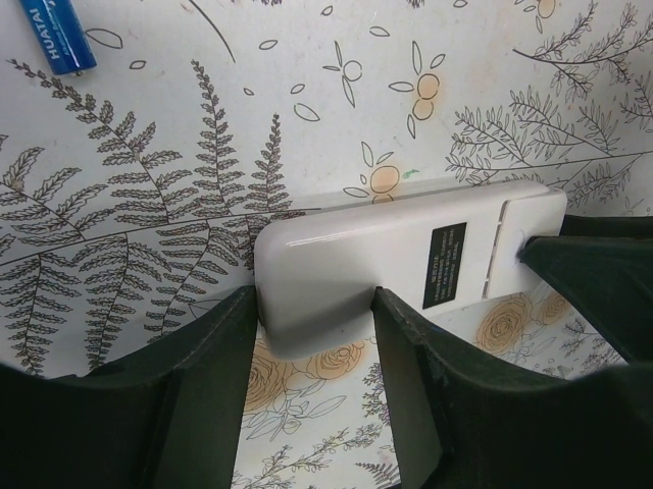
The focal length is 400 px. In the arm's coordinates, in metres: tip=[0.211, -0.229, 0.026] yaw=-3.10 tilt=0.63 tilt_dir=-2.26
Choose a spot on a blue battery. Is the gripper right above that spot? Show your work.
Blue battery: at (58, 36)
Spot straight below the gripper: (314, 296)
Error right in the image ≈ -0.064 m
Error up in the image ≈ 0.085 m
Image right, in the arm's axes = (cos(yaw), sin(yaw)) = (cos(-3.10), sin(-3.10)) = (-0.999, -0.042)
Image up, in the arm's axes = (-sin(yaw), cos(yaw)) = (0.042, -0.999)
Move = error right × image right + error up × image up = -0.064 × (-0.999, -0.042) + 0.085 × (0.042, -0.999) = (0.068, -0.082) m
Goal = tip + move = (0.211, -0.229) + (0.068, -0.082) = (0.279, -0.311) m
Length of the move = √(0.068² + (-0.082)²) = 0.107 m
Lined up (within 0.02 m)? 0.107 ≥ 0.02, so no
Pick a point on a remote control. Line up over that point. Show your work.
Remote control: at (357, 260)
Spot straight below the gripper: (314, 296)
Error right in the image ≈ 0.012 m
Error up in the image ≈ 0.017 m
Image right, in the arm's axes = (cos(yaw), sin(yaw)) = (cos(-3.10), sin(-3.10)) = (-0.999, -0.042)
Image up, in the arm's axes = (-sin(yaw), cos(yaw)) = (0.042, -0.999)
Move = error right × image right + error up × image up = 0.012 × (-0.999, -0.042) + 0.017 × (0.042, -0.999) = (-0.011, -0.017) m
Goal = tip + move = (0.211, -0.229) + (-0.011, -0.017) = (0.200, -0.246) m
Length of the move = √((-0.011)² + (-0.017)²) = 0.02025 m
Lined up to begin with (within 0.02 m)? 0.02025 ≥ 0.02, so no
